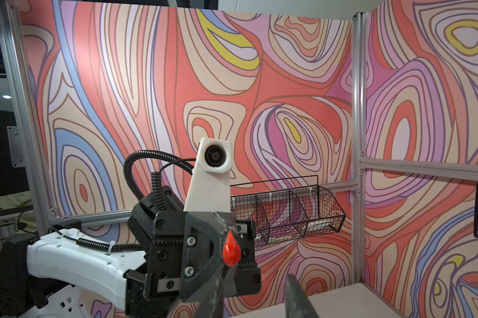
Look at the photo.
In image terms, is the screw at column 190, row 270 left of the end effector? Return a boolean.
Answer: true
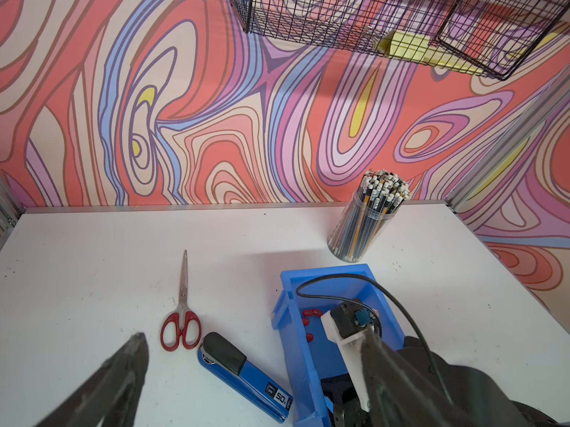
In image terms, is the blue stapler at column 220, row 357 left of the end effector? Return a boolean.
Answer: true
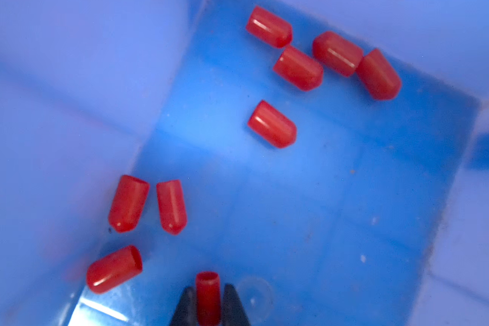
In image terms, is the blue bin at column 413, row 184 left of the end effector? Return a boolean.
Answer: false
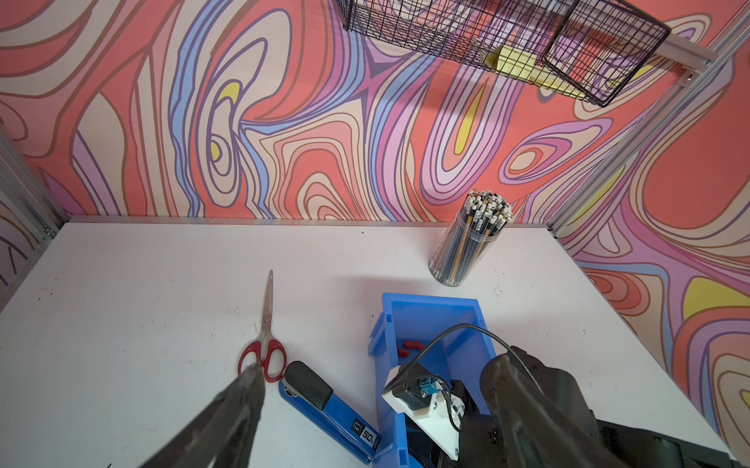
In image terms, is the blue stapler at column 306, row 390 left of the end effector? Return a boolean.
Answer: true
